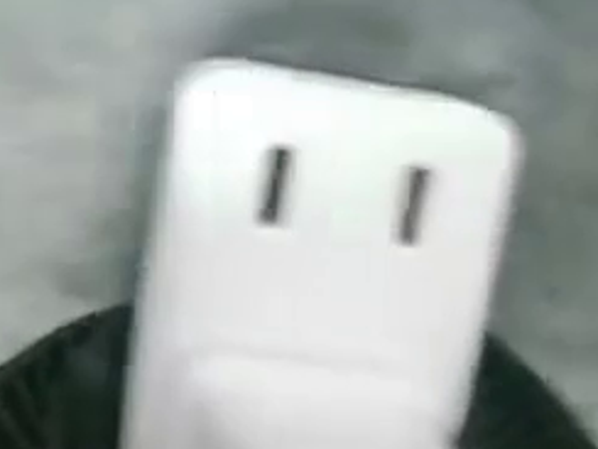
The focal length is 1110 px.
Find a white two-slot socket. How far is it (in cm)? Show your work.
Position in the image: (332, 212)
Endpoints: (139, 320), (472, 377)
Size in pixels = √((472 − 139)² + (377 − 320)²) = 338 px
Physical size ≈ 3.2 cm
Distance from the camera = focal length × physical size ÷ size in pixels = 1110 × 3.2 ÷ 338 = 10.5 cm
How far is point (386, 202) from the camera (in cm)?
10.1
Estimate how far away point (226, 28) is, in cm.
11.2
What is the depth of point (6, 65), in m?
0.115
